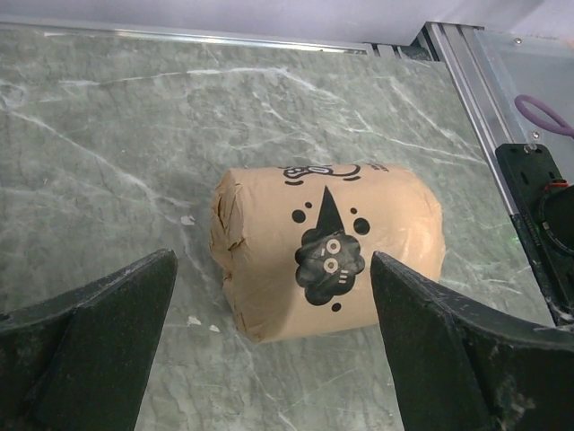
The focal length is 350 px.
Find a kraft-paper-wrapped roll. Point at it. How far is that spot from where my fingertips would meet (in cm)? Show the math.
Where the fingertips would meet: pixel (289, 262), depth ≈ 14.9 cm
Kraft-paper-wrapped roll: pixel (298, 233), depth ≈ 18.6 cm
Forward = object depth − fingertip depth = 18.6 − 14.9 = 3.7 cm
Right of the fingertips ≈ 0.5 cm
Down from the fingertips ≈ -1.1 cm
Distance = √(forward² + right² + down²) = √(3.7² + 0.5² + (-1.1)²) = 3.9 cm
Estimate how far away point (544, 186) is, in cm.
37.2
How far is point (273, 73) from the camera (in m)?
0.36
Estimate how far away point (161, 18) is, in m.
0.38
